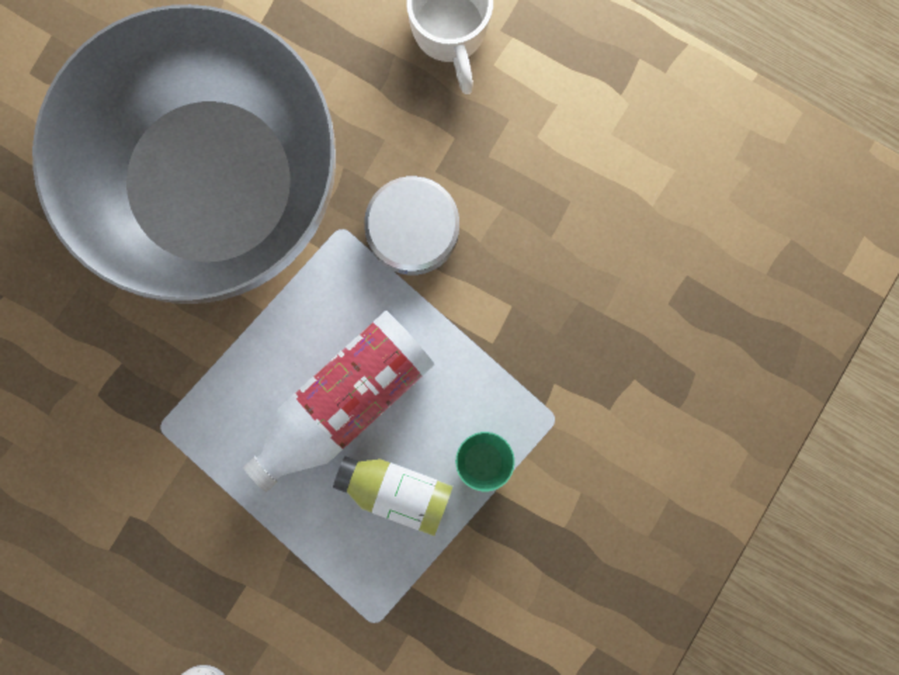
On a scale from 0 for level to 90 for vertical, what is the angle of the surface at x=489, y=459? ~0 deg
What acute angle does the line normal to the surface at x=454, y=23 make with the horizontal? ~90 deg
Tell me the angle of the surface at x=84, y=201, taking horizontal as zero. ~60 deg
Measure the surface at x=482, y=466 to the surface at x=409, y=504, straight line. ~0.083 m
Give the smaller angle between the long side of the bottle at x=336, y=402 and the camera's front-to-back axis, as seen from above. ~44 deg
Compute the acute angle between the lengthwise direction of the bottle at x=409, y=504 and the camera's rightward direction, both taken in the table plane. ~20 deg
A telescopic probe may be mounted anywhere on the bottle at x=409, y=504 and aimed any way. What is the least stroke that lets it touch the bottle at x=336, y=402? ~0.006 m
